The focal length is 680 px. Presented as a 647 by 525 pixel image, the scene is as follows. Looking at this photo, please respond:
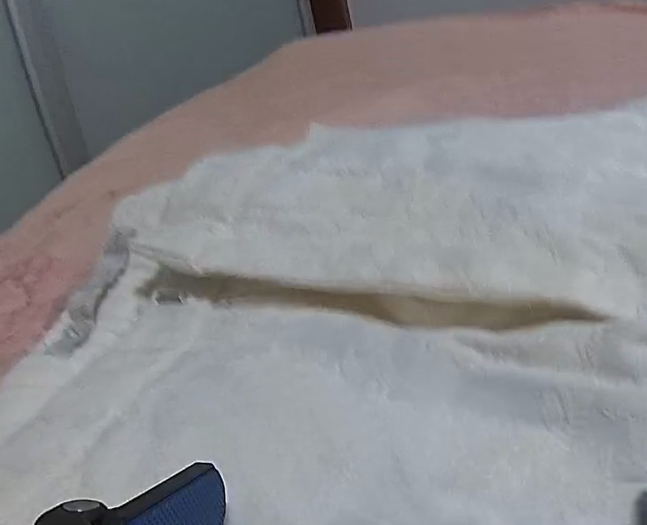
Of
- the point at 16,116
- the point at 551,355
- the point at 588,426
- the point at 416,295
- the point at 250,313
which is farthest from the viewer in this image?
the point at 16,116

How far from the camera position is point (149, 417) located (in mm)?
197

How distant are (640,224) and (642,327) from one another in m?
0.038

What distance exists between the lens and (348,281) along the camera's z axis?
0.711 ft

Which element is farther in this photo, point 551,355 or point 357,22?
point 357,22

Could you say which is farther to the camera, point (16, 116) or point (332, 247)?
point (16, 116)

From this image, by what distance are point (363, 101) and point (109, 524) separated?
1.273 ft

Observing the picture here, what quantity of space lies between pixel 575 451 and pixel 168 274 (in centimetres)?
16.8

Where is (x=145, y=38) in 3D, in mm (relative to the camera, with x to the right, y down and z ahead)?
(-302, -368, 1060)

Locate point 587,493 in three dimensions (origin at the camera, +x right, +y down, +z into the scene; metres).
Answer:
(0.057, 0.051, 0.137)

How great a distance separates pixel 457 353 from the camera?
188mm

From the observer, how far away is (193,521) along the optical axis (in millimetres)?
132

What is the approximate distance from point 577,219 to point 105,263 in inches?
7.58

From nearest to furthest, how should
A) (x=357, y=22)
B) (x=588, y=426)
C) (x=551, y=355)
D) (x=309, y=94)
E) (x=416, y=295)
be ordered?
(x=588, y=426) < (x=551, y=355) < (x=416, y=295) < (x=309, y=94) < (x=357, y=22)

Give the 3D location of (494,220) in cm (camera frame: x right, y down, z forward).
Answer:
(5.4, -1.4, 21.2)

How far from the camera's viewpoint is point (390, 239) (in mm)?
221

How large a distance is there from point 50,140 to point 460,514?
87.3 centimetres

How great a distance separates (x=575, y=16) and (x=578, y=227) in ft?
1.537

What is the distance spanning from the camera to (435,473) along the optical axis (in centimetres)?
15.5

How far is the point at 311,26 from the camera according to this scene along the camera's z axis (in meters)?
1.574

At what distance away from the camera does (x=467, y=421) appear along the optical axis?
0.166 m

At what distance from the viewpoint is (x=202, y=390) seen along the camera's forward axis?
203 millimetres
